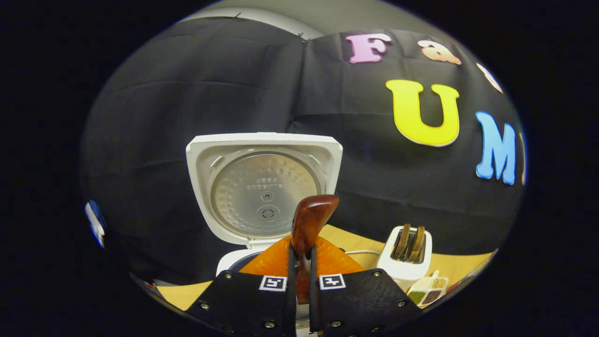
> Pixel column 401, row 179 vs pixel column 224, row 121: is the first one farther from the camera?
No.
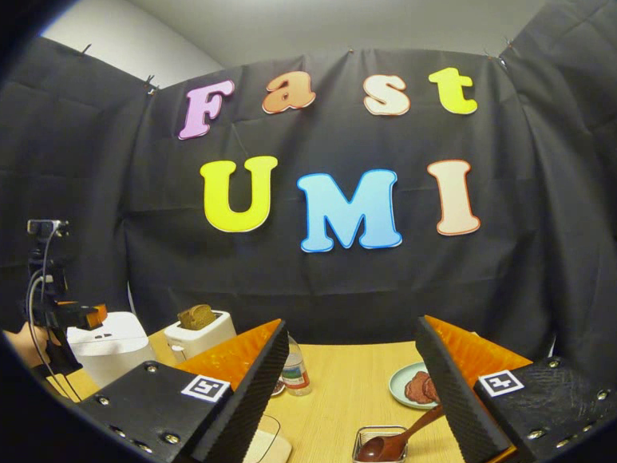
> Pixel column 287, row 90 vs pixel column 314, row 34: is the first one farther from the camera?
No.
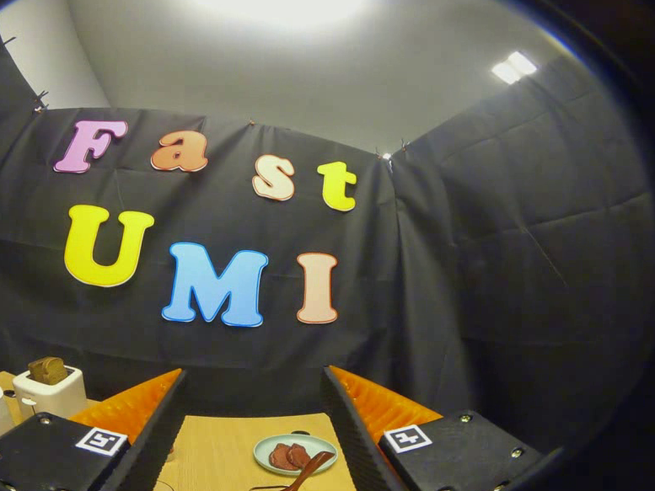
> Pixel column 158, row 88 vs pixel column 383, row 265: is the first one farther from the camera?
Yes.
